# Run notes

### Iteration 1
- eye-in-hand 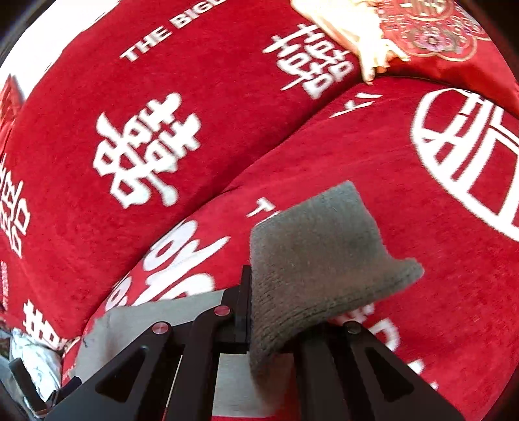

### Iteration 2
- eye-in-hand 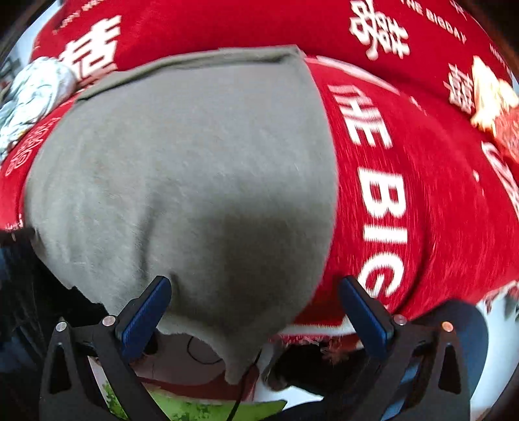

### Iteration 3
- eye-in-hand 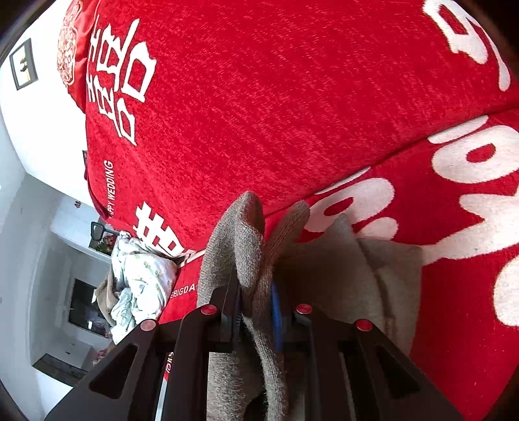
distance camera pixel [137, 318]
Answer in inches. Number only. 27.6
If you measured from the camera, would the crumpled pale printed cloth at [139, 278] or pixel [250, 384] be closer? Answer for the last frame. pixel [250, 384]
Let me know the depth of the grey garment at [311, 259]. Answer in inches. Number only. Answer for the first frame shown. 3.6
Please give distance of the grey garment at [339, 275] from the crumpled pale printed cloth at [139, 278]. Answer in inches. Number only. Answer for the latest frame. 30.2
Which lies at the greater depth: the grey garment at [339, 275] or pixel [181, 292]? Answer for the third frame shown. pixel [181, 292]
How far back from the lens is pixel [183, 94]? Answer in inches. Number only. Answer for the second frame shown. 6.1
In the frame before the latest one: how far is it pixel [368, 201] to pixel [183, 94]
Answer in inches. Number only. 7.3
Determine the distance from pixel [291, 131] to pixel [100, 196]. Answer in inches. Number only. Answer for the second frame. 5.9
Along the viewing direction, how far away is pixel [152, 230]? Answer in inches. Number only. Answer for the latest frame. 24.5
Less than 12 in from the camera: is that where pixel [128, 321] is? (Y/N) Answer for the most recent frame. N
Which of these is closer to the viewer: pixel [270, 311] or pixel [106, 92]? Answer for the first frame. pixel [270, 311]
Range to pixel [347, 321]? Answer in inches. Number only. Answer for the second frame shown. 4.5
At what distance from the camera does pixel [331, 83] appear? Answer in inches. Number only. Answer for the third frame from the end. 11.1
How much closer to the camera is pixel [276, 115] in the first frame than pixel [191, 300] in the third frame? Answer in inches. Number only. 9.5
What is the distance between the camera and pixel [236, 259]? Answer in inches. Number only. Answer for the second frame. 4.4
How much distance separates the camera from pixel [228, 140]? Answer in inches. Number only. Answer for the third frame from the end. 11.6
